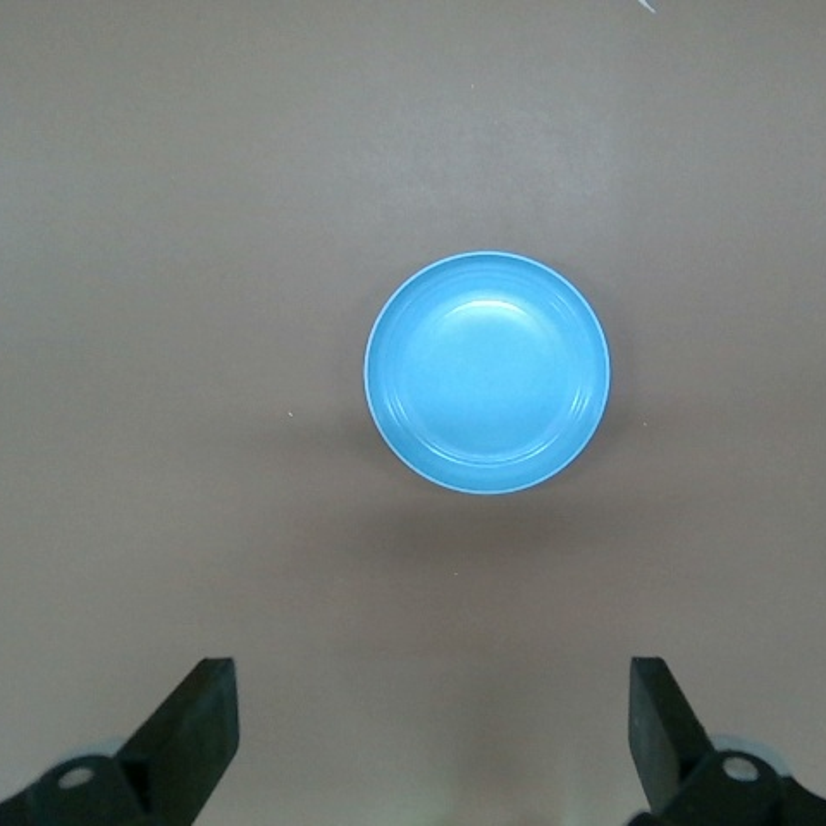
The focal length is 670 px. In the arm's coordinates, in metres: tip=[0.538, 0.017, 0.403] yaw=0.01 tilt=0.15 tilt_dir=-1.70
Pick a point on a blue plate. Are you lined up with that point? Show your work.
Blue plate: at (489, 351)
Spot straight below the gripper: (473, 381)
Gap right in the picture ~ 0.013 m
Gap up in the picture ~ 0.024 m
Picture right, in the arm's axes = (cos(yaw), sin(yaw)) = (cos(0.01), sin(0.01)) = (1.000, 0.010)
Picture up, in the arm's axes = (-sin(yaw), cos(yaw)) = (-0.010, 1.000)
Move = gap right * picture right + gap up * picture up = 0.013 * (1.000, 0.010) + 0.024 * (-0.010, 1.000) = (0.013, 0.024) m
Goal = tip + move = (0.538, 0.017) + (0.013, 0.024) = (0.551, 0.041) m
Distance to move = sqrt(0.013**2 + 0.024**2) = 0.027 m
Lined up (within 0.02 m)? 0.027 >= 0.02, so no
